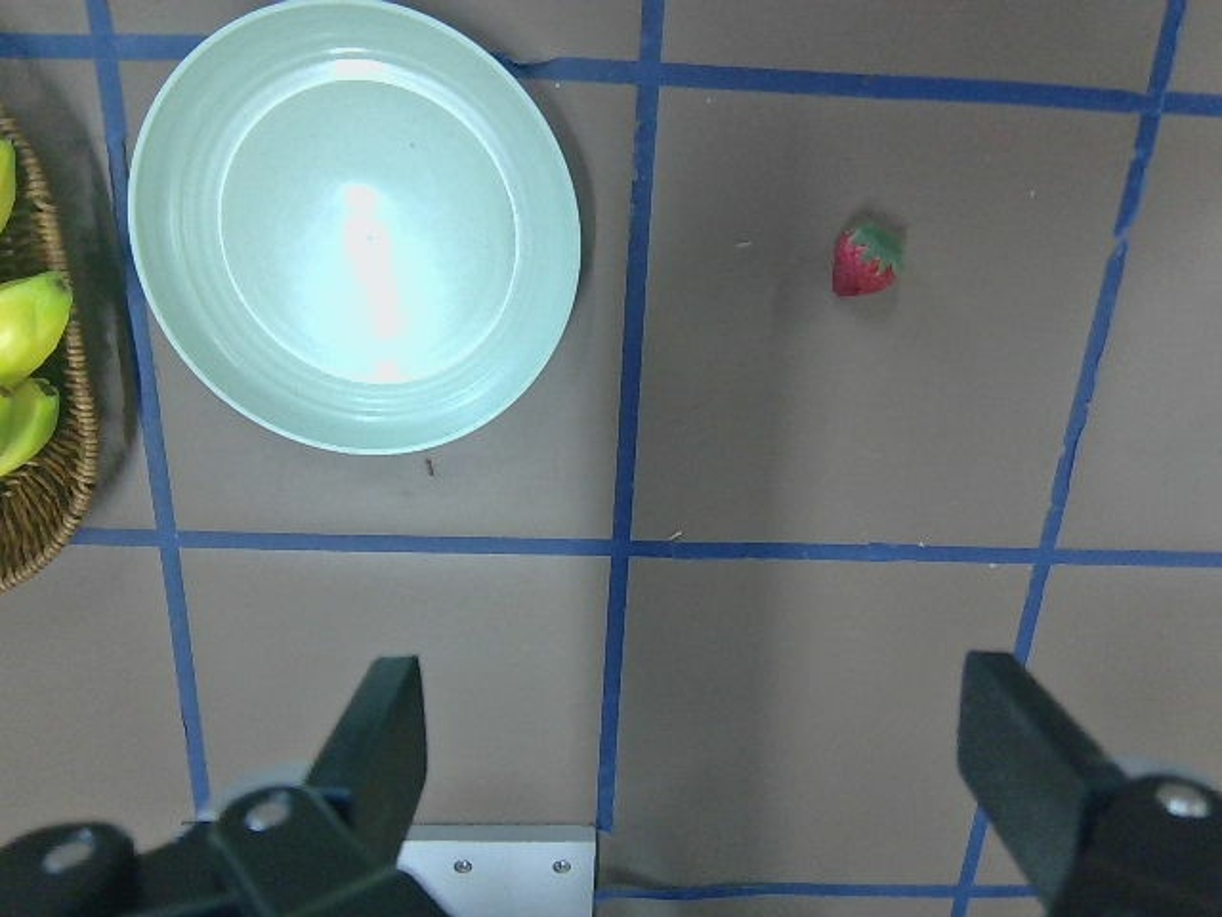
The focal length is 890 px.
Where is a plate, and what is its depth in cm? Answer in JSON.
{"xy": [354, 228], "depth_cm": 41.0}
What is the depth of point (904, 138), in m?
0.415
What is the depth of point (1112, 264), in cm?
44.2
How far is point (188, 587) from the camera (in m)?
0.475
